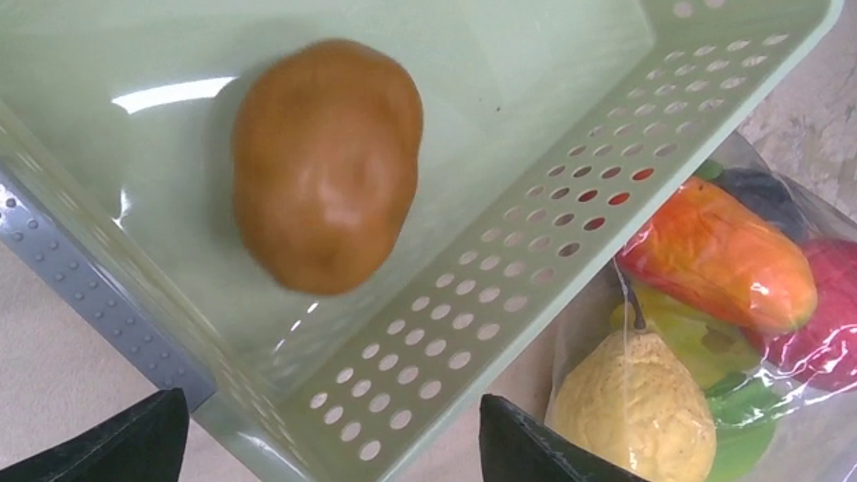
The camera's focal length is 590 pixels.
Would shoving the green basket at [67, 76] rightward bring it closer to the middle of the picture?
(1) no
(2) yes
(2)
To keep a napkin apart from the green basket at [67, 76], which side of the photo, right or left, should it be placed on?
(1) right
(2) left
(1)
